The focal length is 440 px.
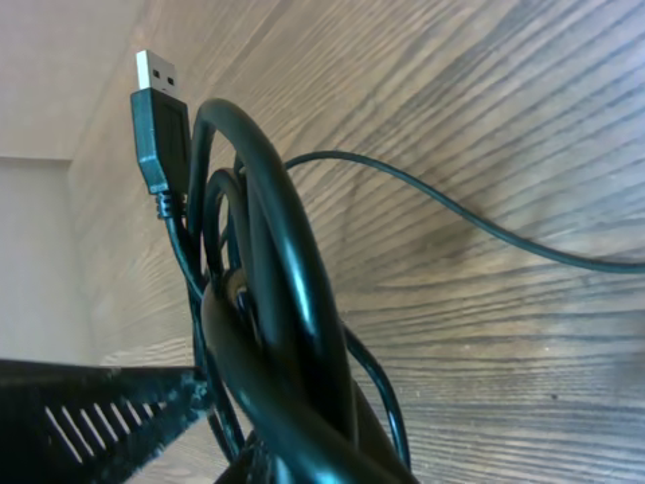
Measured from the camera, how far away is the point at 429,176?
230 millimetres

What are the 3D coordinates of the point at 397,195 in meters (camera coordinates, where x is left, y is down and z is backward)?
(-0.043, -0.026, -0.248)

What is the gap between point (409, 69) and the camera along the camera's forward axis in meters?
0.233

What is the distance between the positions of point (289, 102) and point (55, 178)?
0.760m

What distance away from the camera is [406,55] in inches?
9.19

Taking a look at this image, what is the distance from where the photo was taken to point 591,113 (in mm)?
170

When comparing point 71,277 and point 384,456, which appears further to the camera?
point 71,277

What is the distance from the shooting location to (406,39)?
23.2cm

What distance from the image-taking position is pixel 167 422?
144 millimetres

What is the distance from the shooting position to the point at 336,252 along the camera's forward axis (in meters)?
0.292

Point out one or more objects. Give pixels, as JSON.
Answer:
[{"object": "USB plug", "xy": [156, 101]}]

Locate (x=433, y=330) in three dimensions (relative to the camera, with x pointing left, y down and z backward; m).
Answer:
(-0.061, 0.049, -0.239)

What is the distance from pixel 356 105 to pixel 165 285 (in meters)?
0.365

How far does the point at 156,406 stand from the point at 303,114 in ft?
0.717

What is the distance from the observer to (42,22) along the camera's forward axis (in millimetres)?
503

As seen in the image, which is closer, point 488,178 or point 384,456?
point 384,456

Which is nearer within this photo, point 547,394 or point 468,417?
point 547,394
